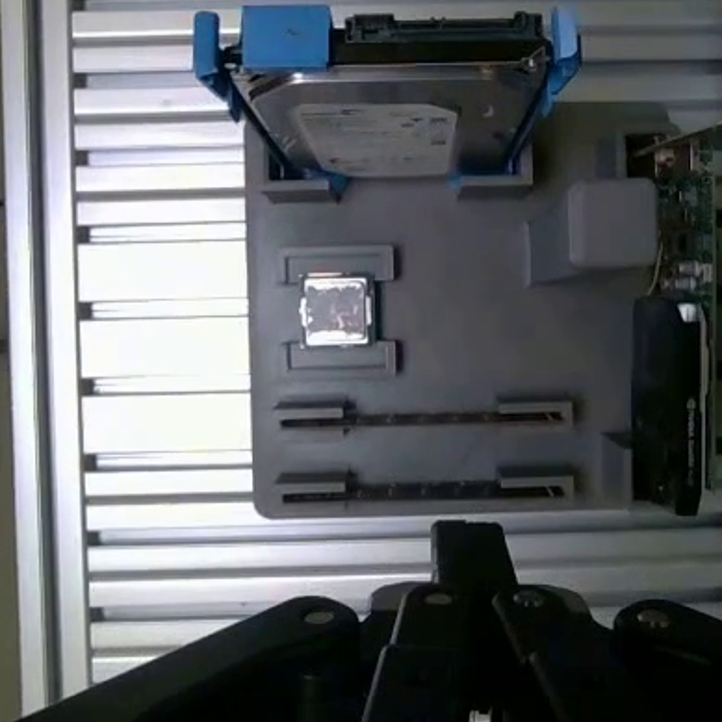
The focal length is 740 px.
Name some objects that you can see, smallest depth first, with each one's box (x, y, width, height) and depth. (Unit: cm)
- gray plastic block: [527, 178, 130, 106], 23.5 cm
- hard drive: [193, 6, 388, 183], 24.0 cm
- gray plastic block: [455, 147, 80, 52], 33.4 cm
- gray plastic block: [260, 178, 78, 26], 33.8 cm
- silver CPU processor: [299, 275, 74, 72], 35.8 cm
- gray plastic block: [284, 342, 113, 38], 36.1 cm

